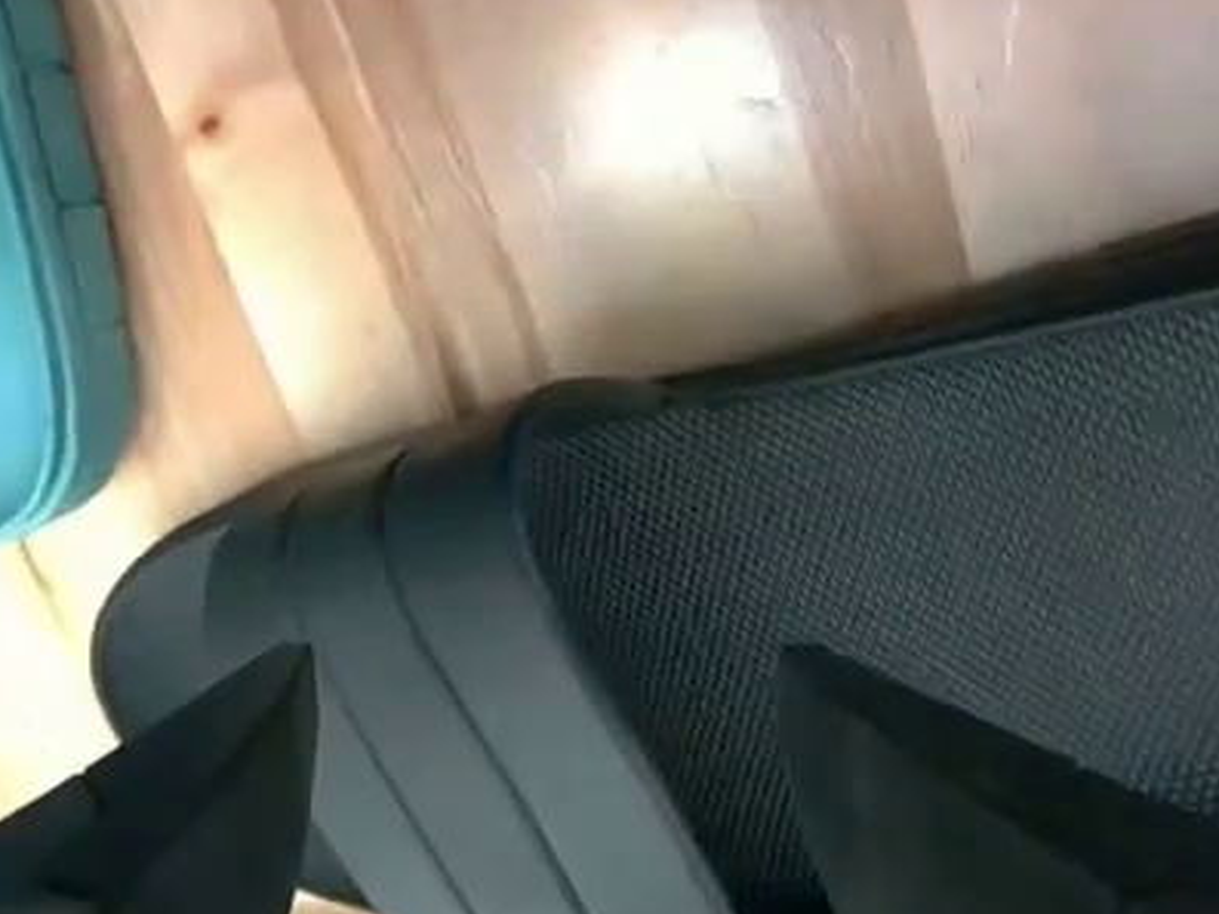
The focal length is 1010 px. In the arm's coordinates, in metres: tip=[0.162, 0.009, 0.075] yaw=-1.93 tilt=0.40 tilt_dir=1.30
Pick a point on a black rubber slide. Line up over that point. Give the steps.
Black rubber slide: pixel (1103, 506)
Where the gripper would land: (684, 508)
Offset right in the image ≈ 0.056 m
Offset up in the image ≈ 0.008 m
Image right, in the arm's axes = (cos(yaw), sin(yaw)) = (cos(-1.93), sin(-1.93)) = (-0.352, -0.936)
Image up, in the arm's axes = (-sin(yaw), cos(yaw)) = (0.936, -0.352)
Move = offset right × image right + offset up × image up = 0.056 × (-0.352, -0.936) + 0.008 × (0.936, -0.352) = (-0.012, -0.055) m
New position = tip + move = (0.162, 0.009) + (-0.012, -0.055) = (0.150, -0.046) m
Distance to move = √((-0.012)² + (-0.055)²) = 0.056 m
Lined up to begin with (within 0.02 m)? 0.056 ≥ 0.02, so no
